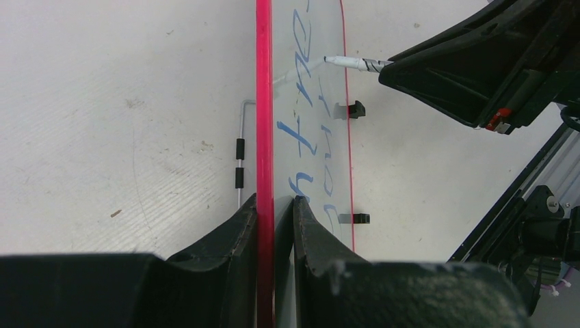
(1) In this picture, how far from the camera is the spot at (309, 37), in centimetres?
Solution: 21.4 centimetres
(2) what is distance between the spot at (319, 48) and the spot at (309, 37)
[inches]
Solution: 1.4 inches
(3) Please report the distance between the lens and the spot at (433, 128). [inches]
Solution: 18.7 inches
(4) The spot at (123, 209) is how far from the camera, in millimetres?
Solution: 331 millimetres
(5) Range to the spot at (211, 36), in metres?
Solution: 0.386 metres
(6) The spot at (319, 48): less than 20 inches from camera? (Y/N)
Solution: Y
